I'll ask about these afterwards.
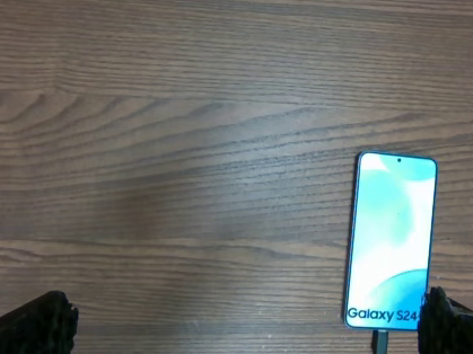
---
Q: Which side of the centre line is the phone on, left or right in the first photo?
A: Right.
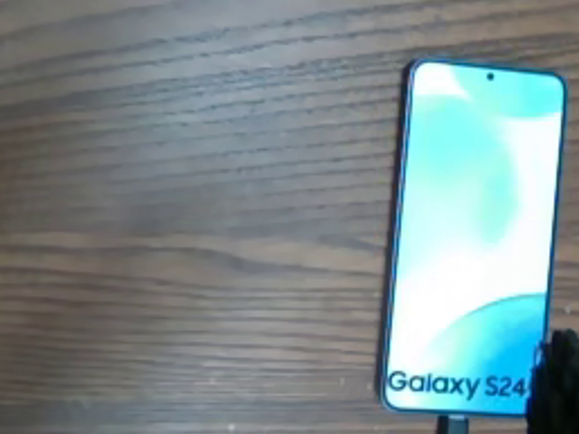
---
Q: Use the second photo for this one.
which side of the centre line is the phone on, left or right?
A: Right.
